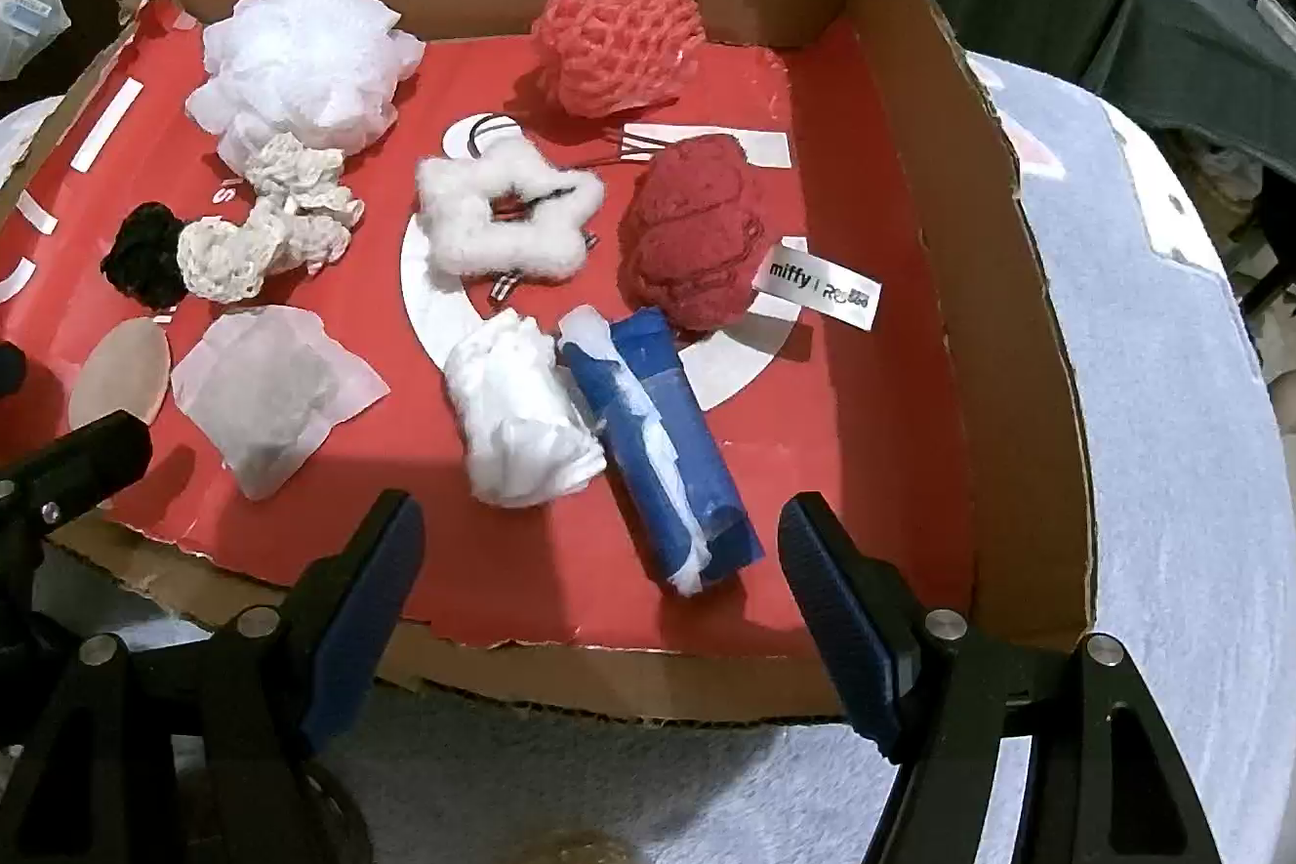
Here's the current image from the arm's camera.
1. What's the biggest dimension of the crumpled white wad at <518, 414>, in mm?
50 mm
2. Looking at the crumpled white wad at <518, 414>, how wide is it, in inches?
1.2 in
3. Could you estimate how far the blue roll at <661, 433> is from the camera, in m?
0.145 m
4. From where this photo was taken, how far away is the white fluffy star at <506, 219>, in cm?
19.5 cm
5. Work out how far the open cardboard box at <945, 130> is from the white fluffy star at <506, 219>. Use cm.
14.0 cm
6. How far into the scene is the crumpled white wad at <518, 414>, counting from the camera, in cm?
15.0 cm
